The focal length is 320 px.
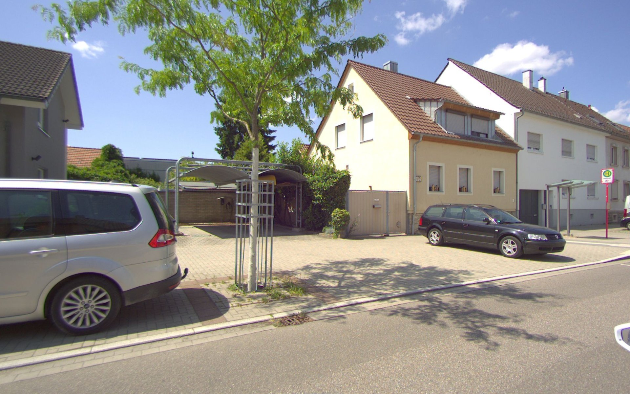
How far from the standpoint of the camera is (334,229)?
13.2 meters

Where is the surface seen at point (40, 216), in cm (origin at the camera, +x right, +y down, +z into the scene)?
(-330, 19, 385)

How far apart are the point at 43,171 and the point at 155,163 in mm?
31038

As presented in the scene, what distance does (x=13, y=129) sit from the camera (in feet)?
35.8

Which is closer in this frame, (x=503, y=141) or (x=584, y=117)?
(x=503, y=141)

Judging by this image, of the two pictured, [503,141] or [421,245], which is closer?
[421,245]

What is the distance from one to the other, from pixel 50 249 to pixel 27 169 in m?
11.3

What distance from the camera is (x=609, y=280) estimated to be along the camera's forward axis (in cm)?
661

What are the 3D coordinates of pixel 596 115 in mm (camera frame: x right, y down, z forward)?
(28815, -8333, 33322)

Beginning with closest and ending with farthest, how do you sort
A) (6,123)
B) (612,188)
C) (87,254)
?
1. (87,254)
2. (6,123)
3. (612,188)

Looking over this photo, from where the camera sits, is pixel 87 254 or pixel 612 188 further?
pixel 612 188

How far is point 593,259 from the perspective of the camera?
9.16m

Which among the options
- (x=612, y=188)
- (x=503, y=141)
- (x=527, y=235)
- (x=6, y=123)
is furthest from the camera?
(x=612, y=188)

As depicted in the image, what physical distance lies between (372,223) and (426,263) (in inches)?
273

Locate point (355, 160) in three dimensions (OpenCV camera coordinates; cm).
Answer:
(227, -224, 1937)

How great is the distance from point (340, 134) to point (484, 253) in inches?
519

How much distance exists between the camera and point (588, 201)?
25991mm

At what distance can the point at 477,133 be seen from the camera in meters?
19.6

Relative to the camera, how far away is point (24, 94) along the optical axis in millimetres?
10392

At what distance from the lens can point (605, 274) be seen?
23.7ft

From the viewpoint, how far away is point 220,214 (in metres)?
19.3

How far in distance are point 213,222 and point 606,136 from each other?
33.0 m

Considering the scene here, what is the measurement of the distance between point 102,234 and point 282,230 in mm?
11725
